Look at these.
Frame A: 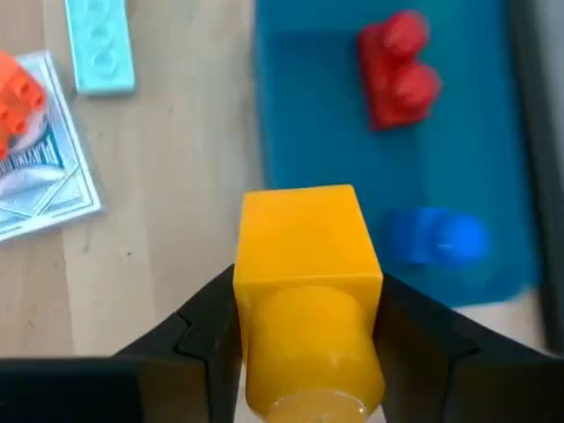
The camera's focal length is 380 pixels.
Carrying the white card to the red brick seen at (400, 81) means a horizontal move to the right in the frame.
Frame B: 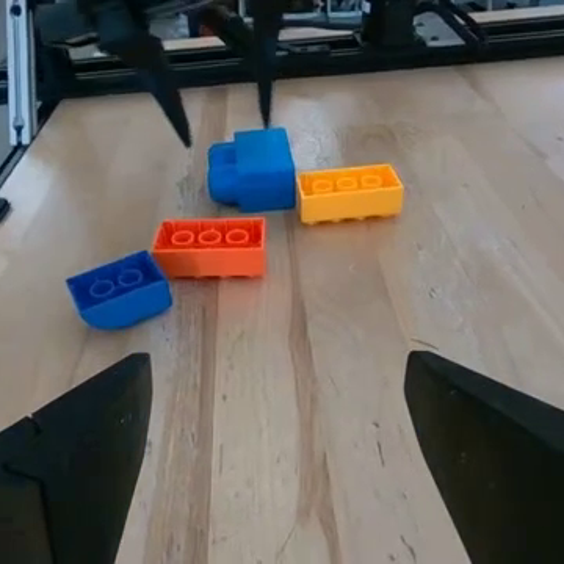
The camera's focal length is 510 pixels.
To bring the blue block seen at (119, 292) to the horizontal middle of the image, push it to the right.
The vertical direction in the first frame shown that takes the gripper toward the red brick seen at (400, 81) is up.
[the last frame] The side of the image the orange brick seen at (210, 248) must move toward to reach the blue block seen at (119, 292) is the left.
